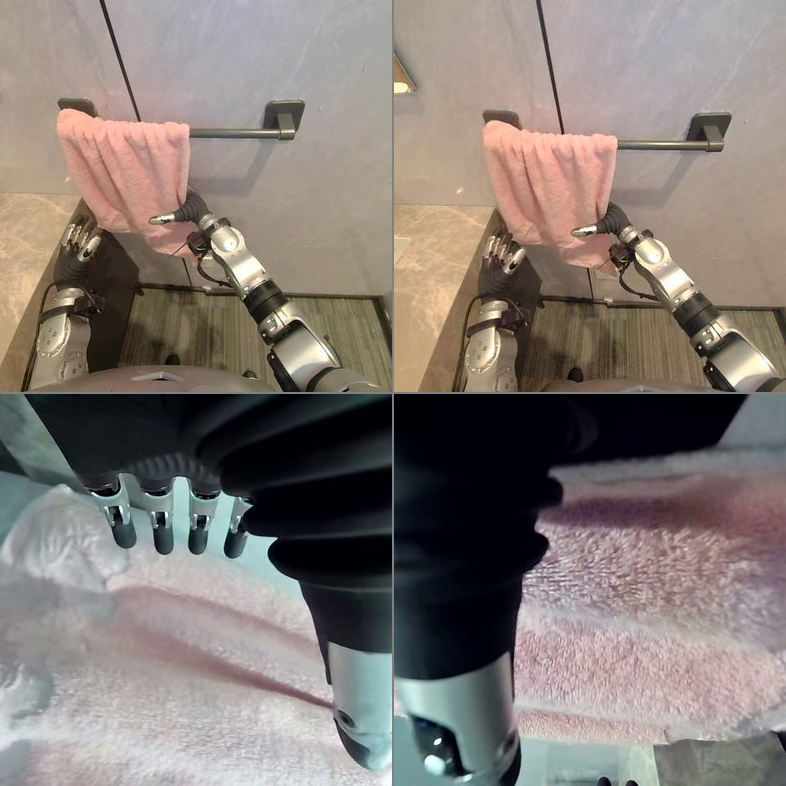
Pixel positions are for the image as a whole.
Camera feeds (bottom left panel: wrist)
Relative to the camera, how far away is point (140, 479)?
9.4 centimetres

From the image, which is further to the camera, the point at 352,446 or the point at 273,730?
the point at 273,730

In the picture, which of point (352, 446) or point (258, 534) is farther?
point (258, 534)

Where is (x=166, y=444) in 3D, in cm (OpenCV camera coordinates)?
(-0.8, -3.9, 6.7)

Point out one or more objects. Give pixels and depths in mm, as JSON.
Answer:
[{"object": "towel", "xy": [201, 680], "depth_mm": 212}]

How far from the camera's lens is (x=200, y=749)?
0.19m

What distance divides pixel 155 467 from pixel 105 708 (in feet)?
0.62

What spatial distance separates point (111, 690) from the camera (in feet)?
0.65

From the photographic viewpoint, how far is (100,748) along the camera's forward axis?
18.8 cm

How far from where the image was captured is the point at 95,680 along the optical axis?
0.20 m

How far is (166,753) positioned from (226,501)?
240 mm

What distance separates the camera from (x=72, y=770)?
0.597 feet

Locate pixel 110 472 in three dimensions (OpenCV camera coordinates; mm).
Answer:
(-31, -43, 91)

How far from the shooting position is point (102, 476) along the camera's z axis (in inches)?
3.60

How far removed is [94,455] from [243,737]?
0.21m

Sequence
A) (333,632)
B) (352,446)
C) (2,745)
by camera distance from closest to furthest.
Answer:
(352,446), (333,632), (2,745)

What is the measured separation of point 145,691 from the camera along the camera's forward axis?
7.96 inches

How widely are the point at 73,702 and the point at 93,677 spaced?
0.02 meters
